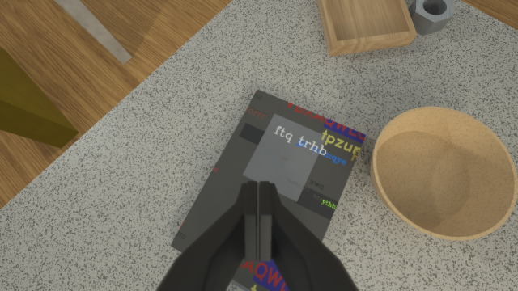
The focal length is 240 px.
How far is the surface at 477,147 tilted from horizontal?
approximately 73 deg
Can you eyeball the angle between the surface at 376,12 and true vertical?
approximately 90 deg
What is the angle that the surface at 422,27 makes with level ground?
approximately 90 deg
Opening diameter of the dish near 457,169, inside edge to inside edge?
approximately 0.107 metres
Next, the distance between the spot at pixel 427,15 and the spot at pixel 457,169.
approximately 0.165 metres
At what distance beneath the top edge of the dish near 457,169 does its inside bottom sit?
approximately 0.032 metres
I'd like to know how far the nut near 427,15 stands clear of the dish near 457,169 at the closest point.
approximately 0.108 metres
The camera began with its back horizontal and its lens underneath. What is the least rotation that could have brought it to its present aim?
approximately 16 deg
